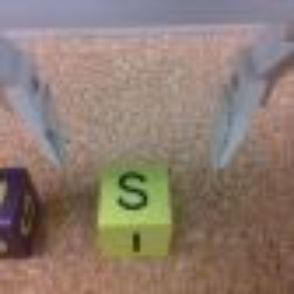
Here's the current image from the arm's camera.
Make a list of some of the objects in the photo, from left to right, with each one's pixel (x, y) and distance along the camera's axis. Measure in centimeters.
- purple letter cube: [19, 204], 17.4 cm
- yellow-green letter cube: [134, 215], 17.0 cm

